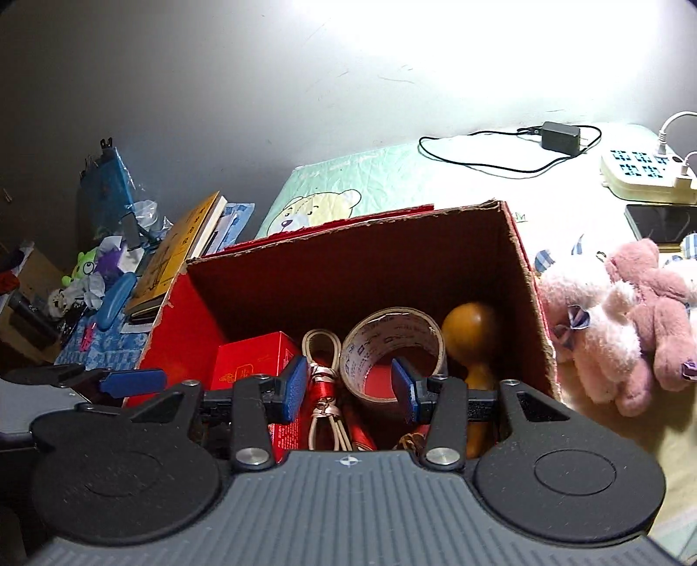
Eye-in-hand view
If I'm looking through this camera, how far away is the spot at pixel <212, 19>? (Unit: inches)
16.0 inches.
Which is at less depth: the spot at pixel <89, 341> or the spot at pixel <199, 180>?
The spot at pixel <89, 341>.
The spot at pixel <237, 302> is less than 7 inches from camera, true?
No.
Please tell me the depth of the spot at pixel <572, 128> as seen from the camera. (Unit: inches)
15.5 inches.
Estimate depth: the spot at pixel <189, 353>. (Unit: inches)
11.1 inches.
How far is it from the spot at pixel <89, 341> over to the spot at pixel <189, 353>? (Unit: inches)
20.2 inches.
